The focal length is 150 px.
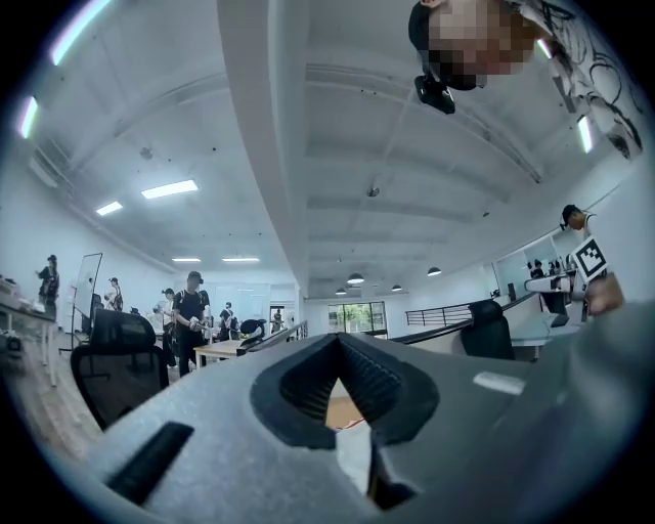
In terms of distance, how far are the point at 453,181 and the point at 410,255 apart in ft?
12.498

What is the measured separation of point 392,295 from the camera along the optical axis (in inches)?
294.18

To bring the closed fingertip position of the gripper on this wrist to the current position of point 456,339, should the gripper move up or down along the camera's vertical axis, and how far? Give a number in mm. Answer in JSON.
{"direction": "down", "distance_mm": 526}

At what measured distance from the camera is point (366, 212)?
12.459ft

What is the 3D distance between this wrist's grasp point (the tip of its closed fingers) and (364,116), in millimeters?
2626

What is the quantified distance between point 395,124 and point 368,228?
291.8 cm

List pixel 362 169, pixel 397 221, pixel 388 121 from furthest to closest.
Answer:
pixel 397 221 → pixel 362 169 → pixel 388 121

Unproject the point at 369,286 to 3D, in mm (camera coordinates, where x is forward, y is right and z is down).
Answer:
(7197, 1749, 1345)

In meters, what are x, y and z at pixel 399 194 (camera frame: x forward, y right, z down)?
(3.322, 1.553, -1.477)

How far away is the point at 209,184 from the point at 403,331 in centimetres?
893.2

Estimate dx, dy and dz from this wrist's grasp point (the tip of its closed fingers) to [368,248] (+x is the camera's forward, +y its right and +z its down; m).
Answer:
(5.175, 1.231, -0.392)

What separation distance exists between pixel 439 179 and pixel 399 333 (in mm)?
6822

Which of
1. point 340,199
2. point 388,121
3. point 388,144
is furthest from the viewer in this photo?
point 340,199

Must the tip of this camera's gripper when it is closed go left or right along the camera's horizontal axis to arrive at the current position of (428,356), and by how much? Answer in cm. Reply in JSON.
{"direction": "right", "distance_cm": 4.0}

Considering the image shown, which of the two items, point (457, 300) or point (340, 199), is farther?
point (457, 300)

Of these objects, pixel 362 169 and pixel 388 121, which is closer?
pixel 388 121

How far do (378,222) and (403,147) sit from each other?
7.350 ft

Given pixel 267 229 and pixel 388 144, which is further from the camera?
pixel 267 229

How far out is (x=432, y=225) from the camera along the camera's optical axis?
4376 mm

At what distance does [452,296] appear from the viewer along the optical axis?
5051 millimetres

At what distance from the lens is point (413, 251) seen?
5.719 meters

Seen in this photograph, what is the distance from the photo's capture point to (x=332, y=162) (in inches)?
89.87

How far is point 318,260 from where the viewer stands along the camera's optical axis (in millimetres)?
5717

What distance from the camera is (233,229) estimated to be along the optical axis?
4101 millimetres

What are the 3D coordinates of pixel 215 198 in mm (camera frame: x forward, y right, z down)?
(2864, -2651, -1350)

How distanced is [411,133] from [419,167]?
72.5 cm

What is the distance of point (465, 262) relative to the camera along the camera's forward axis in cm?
452.7
